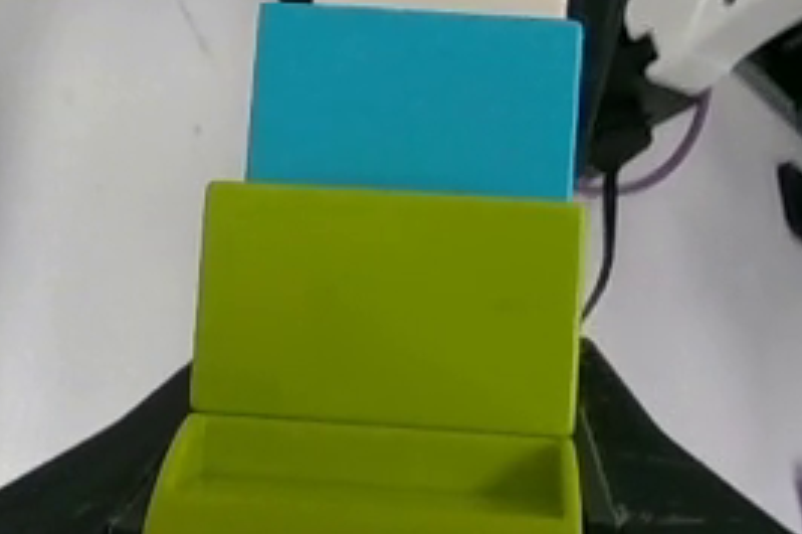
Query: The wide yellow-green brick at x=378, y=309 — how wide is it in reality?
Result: 1.9 centimeters
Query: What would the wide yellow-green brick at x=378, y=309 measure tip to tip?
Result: 3.1 centimeters
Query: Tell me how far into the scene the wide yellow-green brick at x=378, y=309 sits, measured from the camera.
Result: 9.7 centimeters
